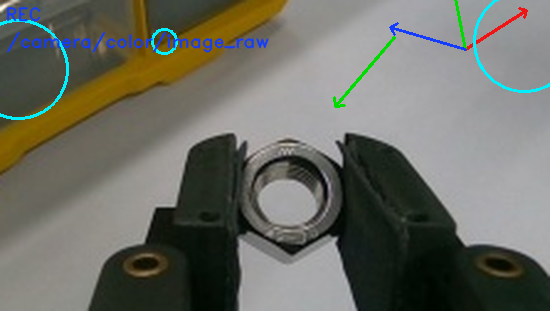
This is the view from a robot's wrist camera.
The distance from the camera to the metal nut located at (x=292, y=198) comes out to 31.5 centimeters.
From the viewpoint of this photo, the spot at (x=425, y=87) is 39.6 centimeters away.
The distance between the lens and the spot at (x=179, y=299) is 6.4 centimeters.
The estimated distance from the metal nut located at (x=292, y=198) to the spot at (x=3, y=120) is 17.1 centimeters.
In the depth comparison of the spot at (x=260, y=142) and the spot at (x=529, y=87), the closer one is the spot at (x=260, y=142).
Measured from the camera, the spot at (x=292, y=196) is 31.6 centimeters away.
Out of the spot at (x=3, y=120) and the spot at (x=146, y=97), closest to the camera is the spot at (x=3, y=120).
